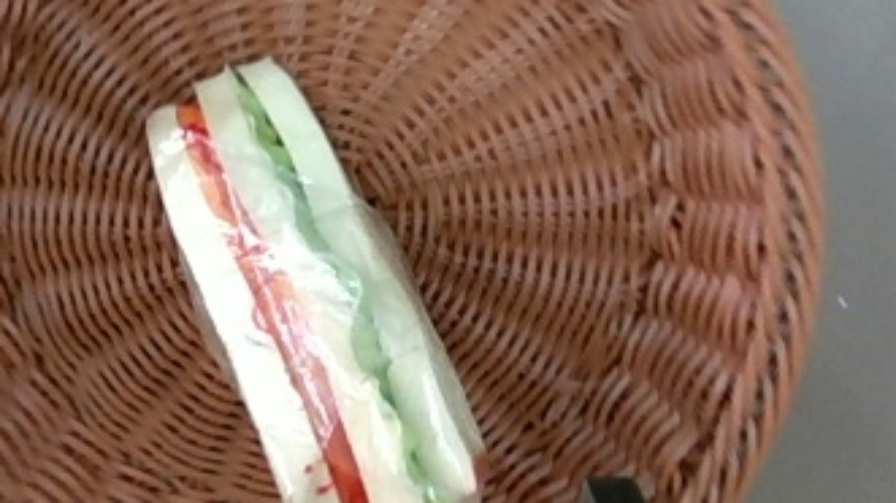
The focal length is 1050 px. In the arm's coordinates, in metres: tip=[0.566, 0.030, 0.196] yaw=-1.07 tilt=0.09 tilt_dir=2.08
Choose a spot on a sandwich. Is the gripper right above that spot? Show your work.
Sandwich: pixel (315, 320)
Spot straight below the gripper: (336, 231)
Error right in the image: about -0.004 m
Error up in the image: about -0.018 m
Image right, in the arm's axes = (cos(yaw), sin(yaw)) = (cos(-1.07), sin(-1.07)) = (0.480, -0.877)
Image up, in the arm's axes = (-sin(yaw), cos(yaw)) = (0.877, 0.480)
Move = error right * image right + error up * image up = -0.004 * (0.480, -0.877) + (-0.018) * (0.877, 0.480) = (-0.018, -0.005) m
New position = tip + move = (0.566, 0.030) + (-0.018, -0.005) = (0.548, 0.025) m
Length of the move = sqrt((-0.018)^2 + (-0.005)^2) = 0.019 m
Lined up (within 0.02 m)? 0.019 < 0.02, so yes
